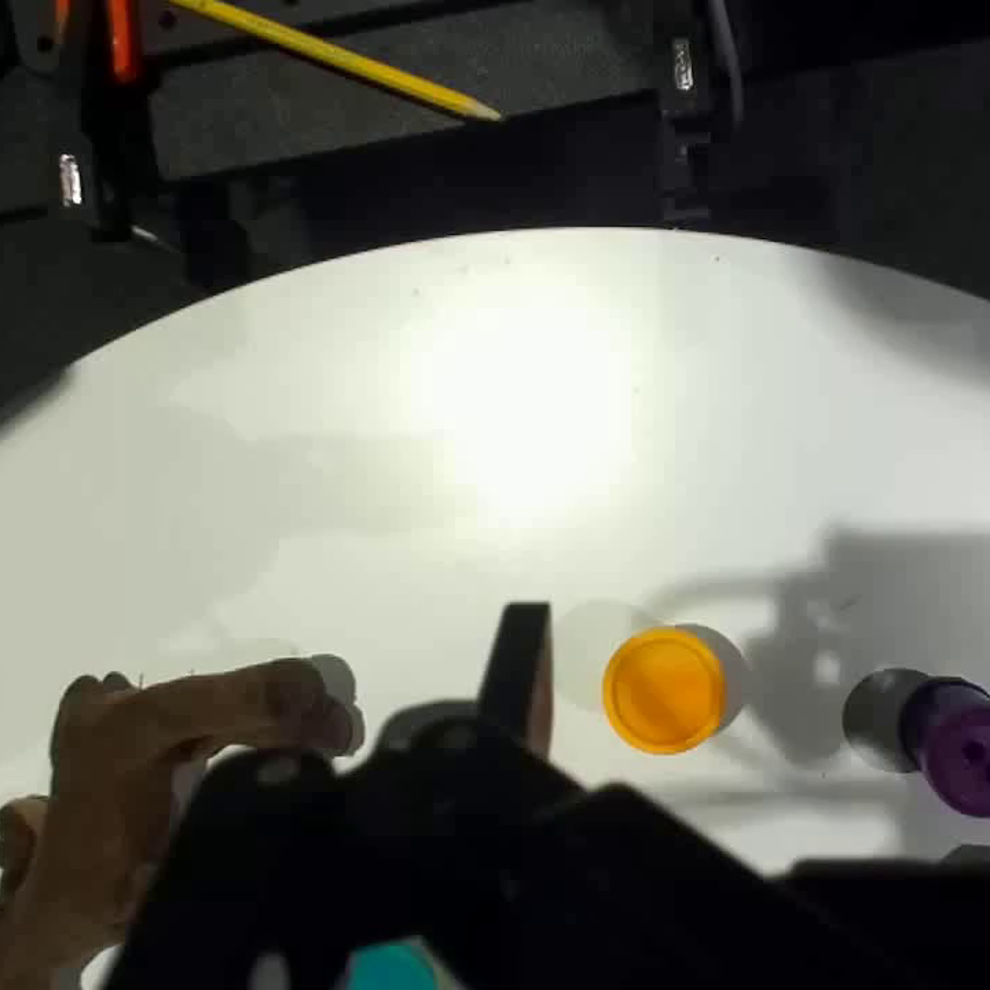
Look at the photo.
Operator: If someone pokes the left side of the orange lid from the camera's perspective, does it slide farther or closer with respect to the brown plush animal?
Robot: Farther.
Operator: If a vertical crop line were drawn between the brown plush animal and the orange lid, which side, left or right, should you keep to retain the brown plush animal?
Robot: Left.
